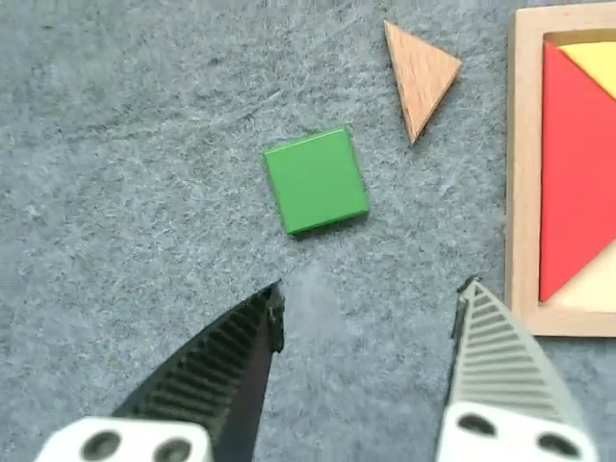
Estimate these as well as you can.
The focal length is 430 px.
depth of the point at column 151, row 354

Approx. 0.202 metres.

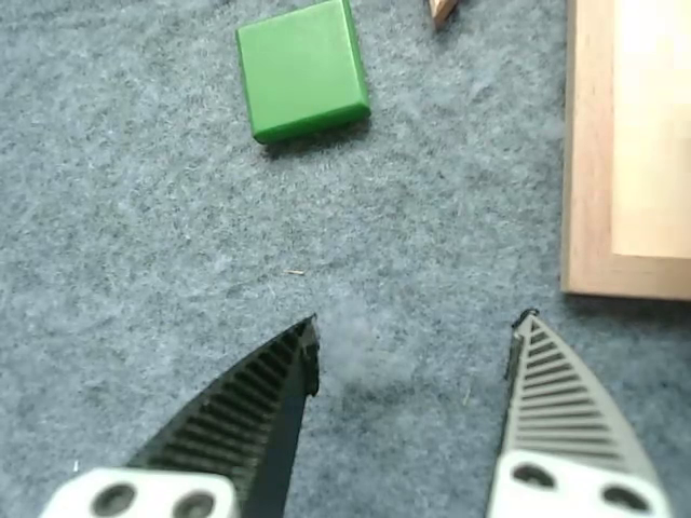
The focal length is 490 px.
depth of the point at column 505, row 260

Approx. 0.133 metres.

